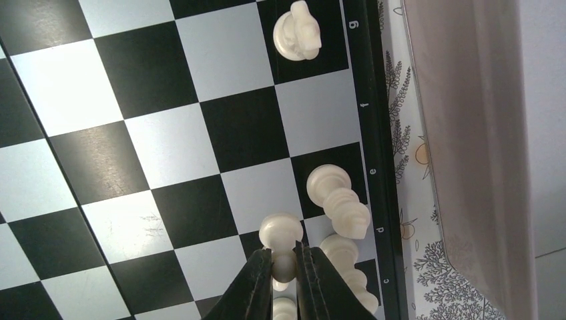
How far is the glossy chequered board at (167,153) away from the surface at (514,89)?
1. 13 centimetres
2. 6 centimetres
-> 1
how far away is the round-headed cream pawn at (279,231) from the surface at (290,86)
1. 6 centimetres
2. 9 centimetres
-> 1
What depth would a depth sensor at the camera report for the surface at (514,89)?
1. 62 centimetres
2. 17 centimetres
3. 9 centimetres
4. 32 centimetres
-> 3
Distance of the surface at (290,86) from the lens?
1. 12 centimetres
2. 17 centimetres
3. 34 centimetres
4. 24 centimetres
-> 1
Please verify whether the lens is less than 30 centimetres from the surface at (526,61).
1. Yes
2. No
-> 1
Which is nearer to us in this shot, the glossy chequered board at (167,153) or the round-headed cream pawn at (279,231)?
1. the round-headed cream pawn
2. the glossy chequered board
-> 1
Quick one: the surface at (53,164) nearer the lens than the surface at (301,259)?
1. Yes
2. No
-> 2
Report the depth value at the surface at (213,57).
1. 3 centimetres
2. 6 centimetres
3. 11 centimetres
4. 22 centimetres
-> 3
